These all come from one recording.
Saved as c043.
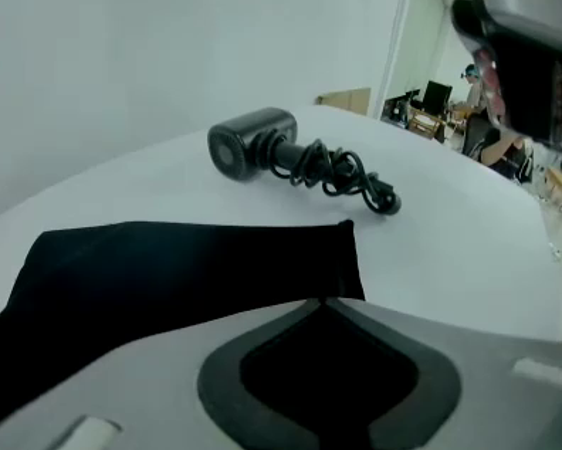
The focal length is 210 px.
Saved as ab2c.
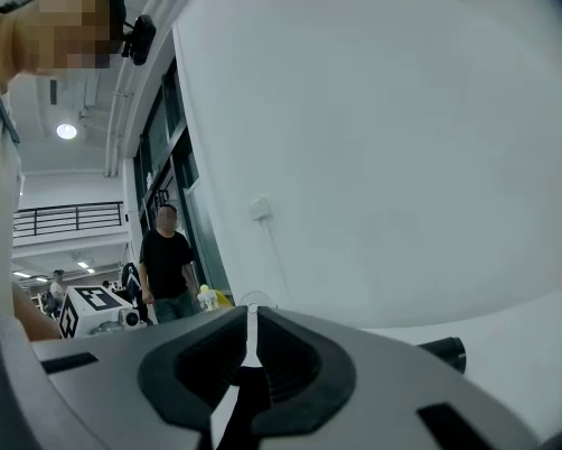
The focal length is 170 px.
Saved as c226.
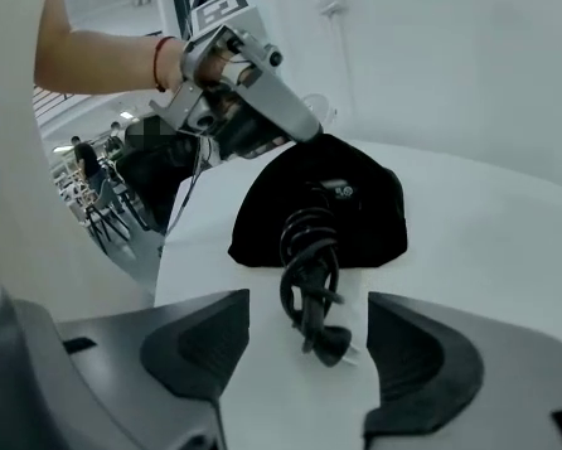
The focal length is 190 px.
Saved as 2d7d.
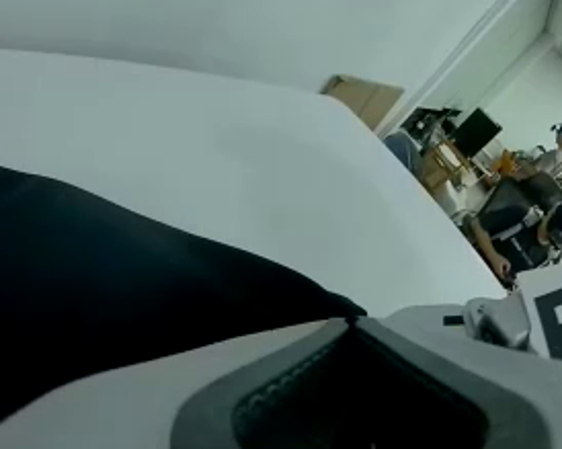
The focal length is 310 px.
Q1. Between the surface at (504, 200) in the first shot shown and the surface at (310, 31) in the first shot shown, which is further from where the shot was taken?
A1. The surface at (310, 31) in the first shot shown

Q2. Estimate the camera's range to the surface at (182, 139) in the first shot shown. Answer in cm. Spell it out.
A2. Thirty-seven centimetres

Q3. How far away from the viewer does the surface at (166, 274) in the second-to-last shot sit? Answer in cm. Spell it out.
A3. Twenty-nine centimetres

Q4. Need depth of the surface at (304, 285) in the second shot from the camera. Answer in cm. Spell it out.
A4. Sixty-six centimetres

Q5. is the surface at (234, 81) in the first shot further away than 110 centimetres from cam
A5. No

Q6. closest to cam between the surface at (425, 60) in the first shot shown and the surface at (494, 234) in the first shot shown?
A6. The surface at (494, 234) in the first shot shown

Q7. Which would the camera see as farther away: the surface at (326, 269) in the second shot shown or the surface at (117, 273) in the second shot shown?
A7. The surface at (117, 273) in the second shot shown

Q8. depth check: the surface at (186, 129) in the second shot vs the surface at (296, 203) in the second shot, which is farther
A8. The surface at (186, 129) in the second shot

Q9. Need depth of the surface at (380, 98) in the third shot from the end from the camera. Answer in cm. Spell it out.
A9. Forty-three centimetres

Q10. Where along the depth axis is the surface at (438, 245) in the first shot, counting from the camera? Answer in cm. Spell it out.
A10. Nineteen centimetres

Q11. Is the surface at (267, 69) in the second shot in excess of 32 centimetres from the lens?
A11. Yes

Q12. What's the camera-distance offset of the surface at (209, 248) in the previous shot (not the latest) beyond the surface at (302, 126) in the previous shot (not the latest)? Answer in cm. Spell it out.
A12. Sixteen centimetres

